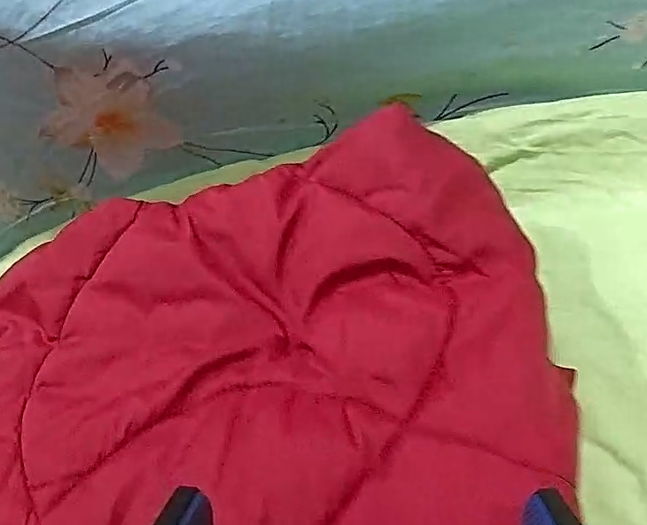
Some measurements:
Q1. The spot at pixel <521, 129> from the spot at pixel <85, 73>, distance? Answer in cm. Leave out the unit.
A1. 28.2

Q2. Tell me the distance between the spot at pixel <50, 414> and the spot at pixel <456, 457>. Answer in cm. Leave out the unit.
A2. 16.3

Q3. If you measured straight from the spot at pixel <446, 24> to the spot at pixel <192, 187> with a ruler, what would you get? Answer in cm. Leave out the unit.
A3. 20.9

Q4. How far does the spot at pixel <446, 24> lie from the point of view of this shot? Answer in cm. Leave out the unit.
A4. 29.7

